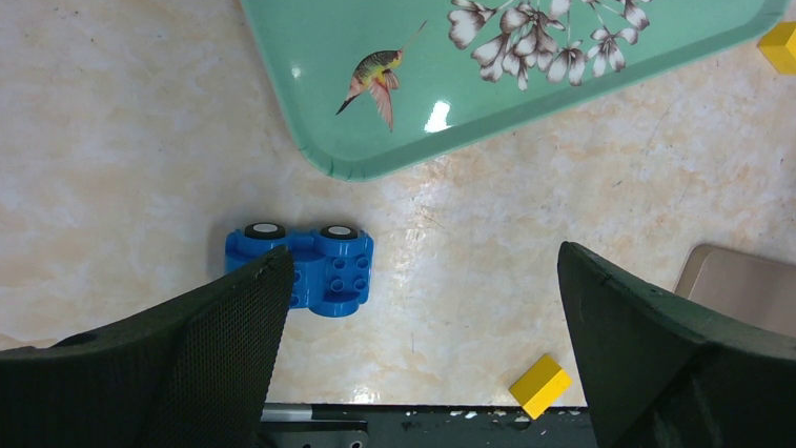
**Question:** From the wrist camera's view, which side of the yellow block seen at (788, 45) faces away from the gripper: left or right?
(1) left (2) right
**Answer:** 2

**Question:** One statement says the yellow block seen at (788, 45) is right of the image centre; another says it is left. Which should be accepted, the second or the first?
(1) the first (2) the second
**Answer:** 1

